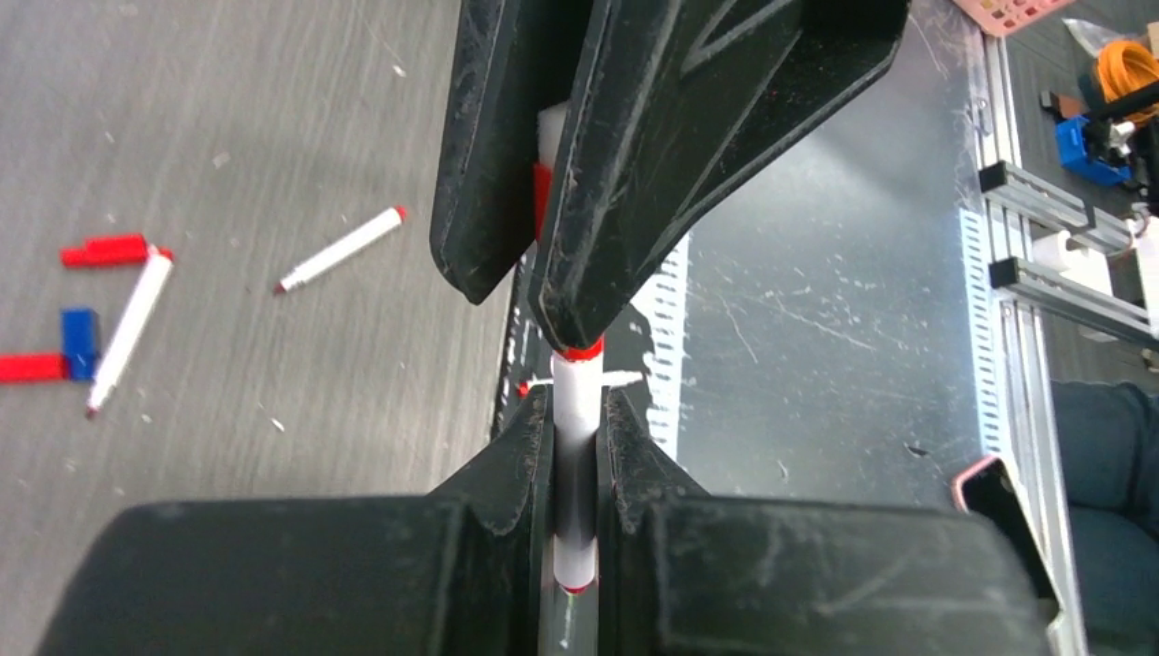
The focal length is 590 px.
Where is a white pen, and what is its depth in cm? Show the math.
Location: (372, 231)
Edges: (274, 292), (404, 211)
Size in the image = sqrt((404 - 274)^2 + (292 - 211)^2) = 153 px
Real size ≈ 8.6 cm
Distance = focal length * real size / size in the image = 590 * 8.6 / 153 = 33.2 cm
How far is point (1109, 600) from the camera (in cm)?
68.8
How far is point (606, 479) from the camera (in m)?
0.09
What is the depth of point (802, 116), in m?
0.10
